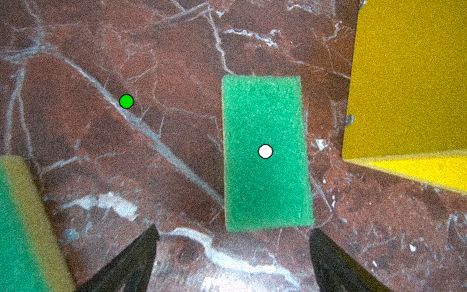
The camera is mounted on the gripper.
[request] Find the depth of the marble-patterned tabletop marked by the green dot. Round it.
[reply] 14cm
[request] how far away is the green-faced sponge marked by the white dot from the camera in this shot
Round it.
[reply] 13cm
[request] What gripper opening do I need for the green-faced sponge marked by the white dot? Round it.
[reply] 7cm
